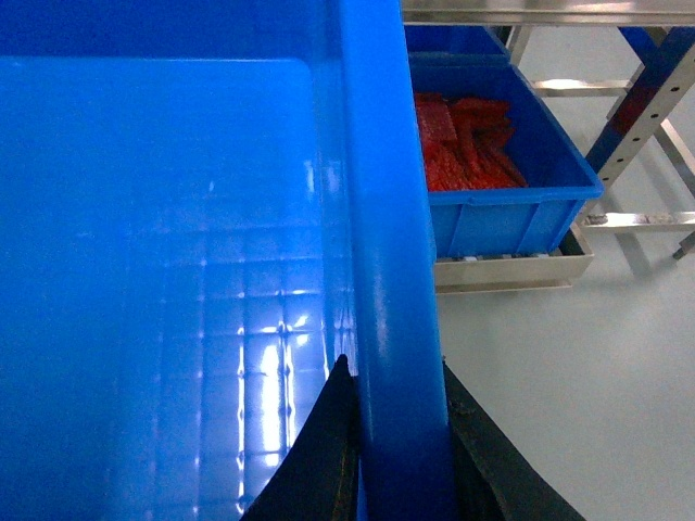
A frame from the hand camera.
Along the camera's viewing axis, point 504,242 is 875 millimeters out.
The distance separating point 19,441 and point 27,342 is roughly 49 millimeters.
The estimated depth of point 19,441 from the camera is 208 millimeters.
The camera sees point 277,276 at a depth of 249 millimeters.
The 3D distance between point 277,276 and point 24,468 comes to 150 millimeters.
Straight-line distance, point 273,233 to point 186,189: 54 millimeters.
